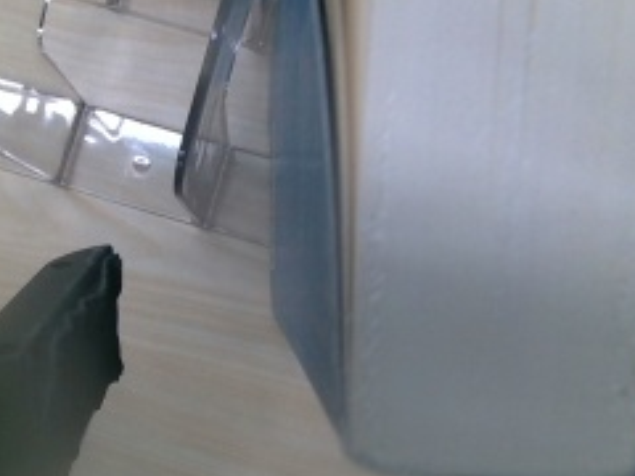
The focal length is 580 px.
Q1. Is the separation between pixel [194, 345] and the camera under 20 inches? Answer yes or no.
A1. Yes.

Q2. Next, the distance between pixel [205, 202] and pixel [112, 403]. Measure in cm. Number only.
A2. 11.5

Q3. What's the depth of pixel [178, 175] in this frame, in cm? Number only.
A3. 18.2

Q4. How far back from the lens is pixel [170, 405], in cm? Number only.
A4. 28.8

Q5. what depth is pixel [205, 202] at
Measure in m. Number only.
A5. 0.296

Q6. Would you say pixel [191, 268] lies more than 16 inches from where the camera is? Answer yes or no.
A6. No.

